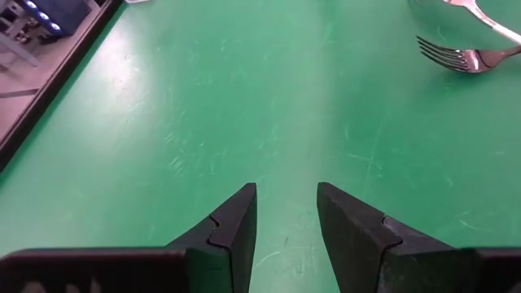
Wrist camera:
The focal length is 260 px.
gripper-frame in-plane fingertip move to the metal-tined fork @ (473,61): right 160 mm, up 50 mm
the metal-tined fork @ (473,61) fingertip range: 211 mm
